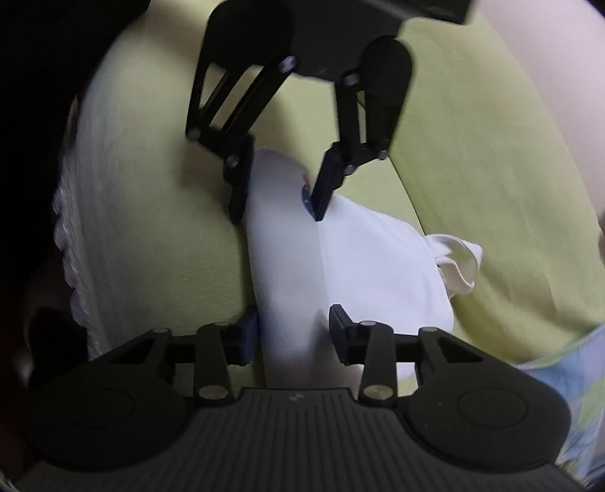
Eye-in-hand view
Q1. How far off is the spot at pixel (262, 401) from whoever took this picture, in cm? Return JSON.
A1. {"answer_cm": 5.5}

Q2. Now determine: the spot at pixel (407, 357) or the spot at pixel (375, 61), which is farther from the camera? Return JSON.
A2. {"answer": "spot at pixel (375, 61)"}

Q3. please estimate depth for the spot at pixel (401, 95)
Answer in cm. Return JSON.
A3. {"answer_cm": 17.5}

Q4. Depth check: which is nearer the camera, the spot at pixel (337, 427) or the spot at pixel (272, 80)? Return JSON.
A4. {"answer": "spot at pixel (337, 427)"}

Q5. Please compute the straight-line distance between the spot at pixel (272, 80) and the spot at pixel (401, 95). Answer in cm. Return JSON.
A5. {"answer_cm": 9.9}

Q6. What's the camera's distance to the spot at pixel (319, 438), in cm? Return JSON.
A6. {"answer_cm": 4.5}

